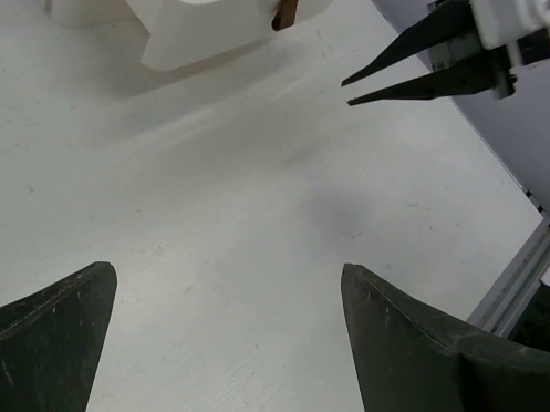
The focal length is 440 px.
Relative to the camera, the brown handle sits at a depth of 40.0 centimetres.
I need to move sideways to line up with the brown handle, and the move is 4.4 centimetres to the right.
